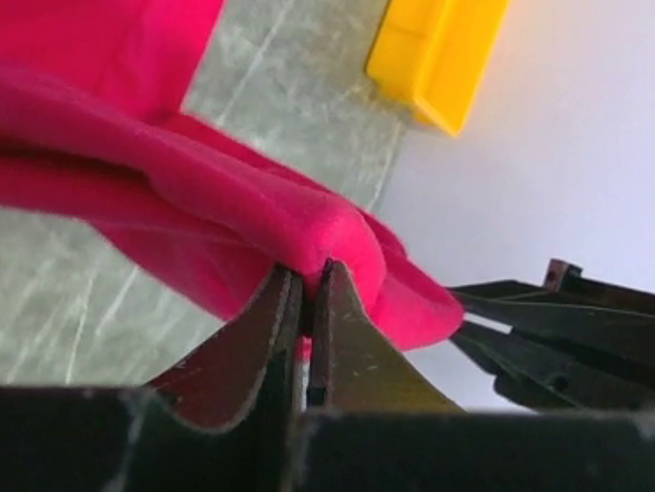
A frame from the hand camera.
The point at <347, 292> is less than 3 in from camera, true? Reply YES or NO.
NO
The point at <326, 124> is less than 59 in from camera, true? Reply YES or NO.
YES
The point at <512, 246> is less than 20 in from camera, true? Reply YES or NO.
NO
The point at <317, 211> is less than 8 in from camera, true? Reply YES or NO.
YES
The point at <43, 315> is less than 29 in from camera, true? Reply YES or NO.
YES
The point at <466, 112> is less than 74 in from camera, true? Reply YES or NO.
YES
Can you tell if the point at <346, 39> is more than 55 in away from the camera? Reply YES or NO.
NO
